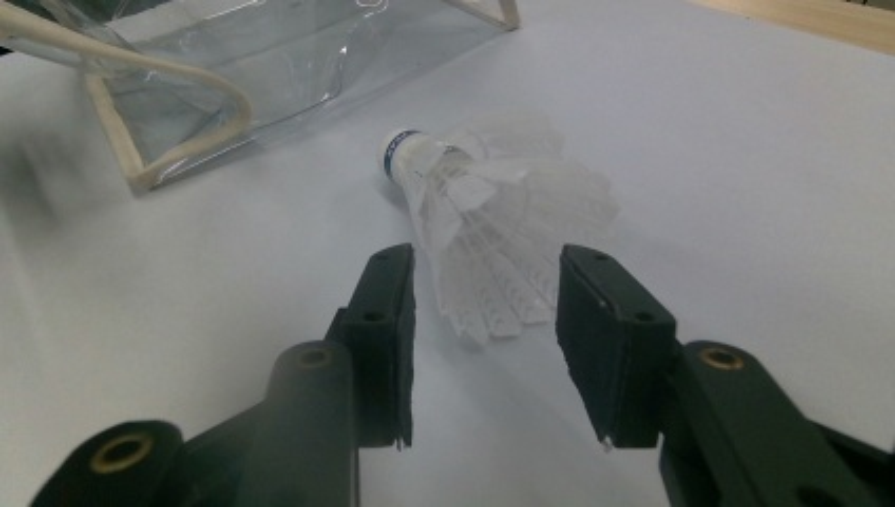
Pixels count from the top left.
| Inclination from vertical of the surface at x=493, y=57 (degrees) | 90° |
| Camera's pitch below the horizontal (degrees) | 50° |
